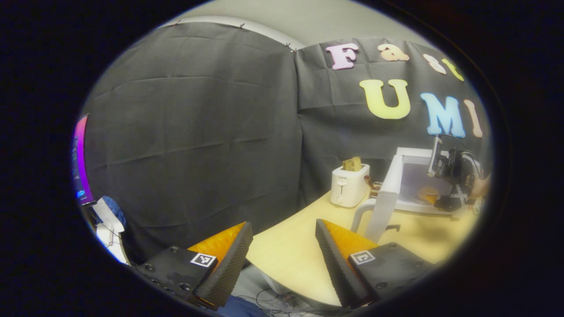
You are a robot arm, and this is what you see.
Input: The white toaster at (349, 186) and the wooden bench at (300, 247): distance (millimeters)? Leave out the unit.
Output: 350
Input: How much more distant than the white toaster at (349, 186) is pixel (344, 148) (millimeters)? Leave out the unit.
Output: 363
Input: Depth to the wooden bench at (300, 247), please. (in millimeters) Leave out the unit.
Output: 365
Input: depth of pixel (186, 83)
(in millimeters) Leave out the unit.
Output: 479
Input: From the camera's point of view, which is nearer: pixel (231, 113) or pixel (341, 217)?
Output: pixel (341, 217)
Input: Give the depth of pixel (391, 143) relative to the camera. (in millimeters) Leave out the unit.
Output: 700
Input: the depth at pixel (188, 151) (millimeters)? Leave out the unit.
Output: 557
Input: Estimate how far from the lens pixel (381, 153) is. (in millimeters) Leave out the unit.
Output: 758
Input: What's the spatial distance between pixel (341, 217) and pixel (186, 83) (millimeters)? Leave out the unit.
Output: 1011
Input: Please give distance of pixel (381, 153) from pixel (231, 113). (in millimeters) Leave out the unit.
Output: 956
